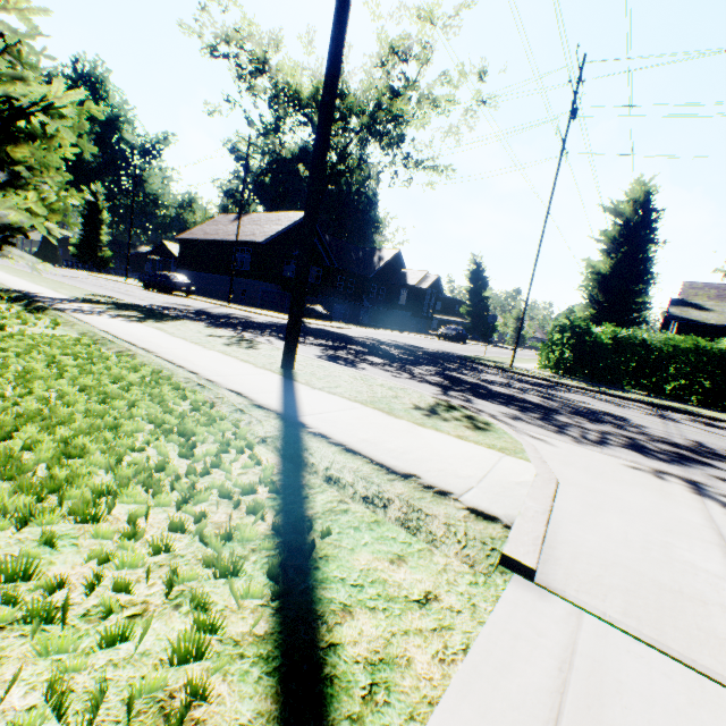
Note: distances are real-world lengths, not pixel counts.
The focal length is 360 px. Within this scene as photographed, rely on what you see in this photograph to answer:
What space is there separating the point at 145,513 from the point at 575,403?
362 inches

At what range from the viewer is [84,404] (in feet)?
10.1

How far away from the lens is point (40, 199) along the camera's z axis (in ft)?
15.6

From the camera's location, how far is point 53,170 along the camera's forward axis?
6.13 m

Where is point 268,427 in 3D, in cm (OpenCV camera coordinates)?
(-82, 56, 315)

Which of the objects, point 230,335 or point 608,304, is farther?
point 608,304

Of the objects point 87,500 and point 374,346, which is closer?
point 87,500

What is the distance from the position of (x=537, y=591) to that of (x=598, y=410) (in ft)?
25.6

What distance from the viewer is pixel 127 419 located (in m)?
2.97

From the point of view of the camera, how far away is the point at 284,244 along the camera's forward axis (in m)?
35.2

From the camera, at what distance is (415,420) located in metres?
4.20

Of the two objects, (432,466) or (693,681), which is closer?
(693,681)

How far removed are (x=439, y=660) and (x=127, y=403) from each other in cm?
316

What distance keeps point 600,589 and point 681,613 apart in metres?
0.37

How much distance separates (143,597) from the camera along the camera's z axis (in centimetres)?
138

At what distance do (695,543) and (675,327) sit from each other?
29.4 metres

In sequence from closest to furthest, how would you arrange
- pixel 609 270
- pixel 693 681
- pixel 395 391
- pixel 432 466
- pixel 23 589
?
pixel 23 589, pixel 693 681, pixel 432 466, pixel 395 391, pixel 609 270

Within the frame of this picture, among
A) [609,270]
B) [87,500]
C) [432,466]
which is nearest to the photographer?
[87,500]

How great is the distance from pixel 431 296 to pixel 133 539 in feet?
164

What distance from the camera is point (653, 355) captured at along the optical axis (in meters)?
13.9

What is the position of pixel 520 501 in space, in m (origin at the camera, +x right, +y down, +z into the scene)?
(1.11, 0.98, 2.57)

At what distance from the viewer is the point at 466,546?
2.00 metres

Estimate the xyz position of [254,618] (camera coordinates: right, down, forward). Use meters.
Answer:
(-0.41, 0.97, 1.37)
